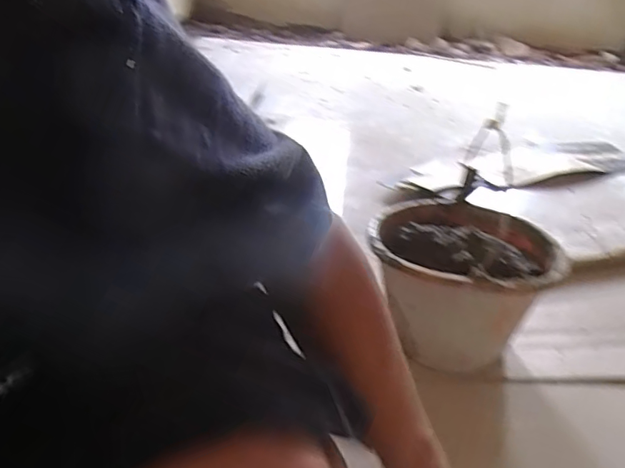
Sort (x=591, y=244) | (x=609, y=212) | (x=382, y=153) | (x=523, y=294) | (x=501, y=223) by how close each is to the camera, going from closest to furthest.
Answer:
(x=523, y=294), (x=501, y=223), (x=591, y=244), (x=609, y=212), (x=382, y=153)

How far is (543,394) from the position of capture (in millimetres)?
773

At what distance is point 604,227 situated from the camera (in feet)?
3.85

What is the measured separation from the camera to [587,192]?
4.569ft

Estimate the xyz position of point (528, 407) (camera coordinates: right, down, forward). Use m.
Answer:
(0.318, 0.257, 0.755)

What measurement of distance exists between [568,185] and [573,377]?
789 millimetres

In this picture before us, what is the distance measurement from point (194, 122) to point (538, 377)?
74.1 centimetres

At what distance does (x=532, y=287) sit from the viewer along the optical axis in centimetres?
68.4

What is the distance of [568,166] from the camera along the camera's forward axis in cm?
147.6

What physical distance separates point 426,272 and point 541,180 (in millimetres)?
899

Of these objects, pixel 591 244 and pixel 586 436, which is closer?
pixel 586 436

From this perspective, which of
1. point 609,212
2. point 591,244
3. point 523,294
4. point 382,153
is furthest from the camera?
point 382,153

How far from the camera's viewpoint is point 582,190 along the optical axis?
140.5cm

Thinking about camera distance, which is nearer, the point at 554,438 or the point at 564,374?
the point at 554,438

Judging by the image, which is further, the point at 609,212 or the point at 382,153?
the point at 382,153

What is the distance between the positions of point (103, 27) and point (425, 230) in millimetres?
675

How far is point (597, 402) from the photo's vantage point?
76.3 centimetres

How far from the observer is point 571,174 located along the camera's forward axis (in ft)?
4.76

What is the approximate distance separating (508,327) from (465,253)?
122 mm

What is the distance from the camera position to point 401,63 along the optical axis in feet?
8.47

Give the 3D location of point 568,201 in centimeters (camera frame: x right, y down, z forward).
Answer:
(67.4, -8.6, 134.1)

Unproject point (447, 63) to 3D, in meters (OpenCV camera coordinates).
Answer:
(0.676, -0.853, 2.587)

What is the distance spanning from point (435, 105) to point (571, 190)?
29.20 inches
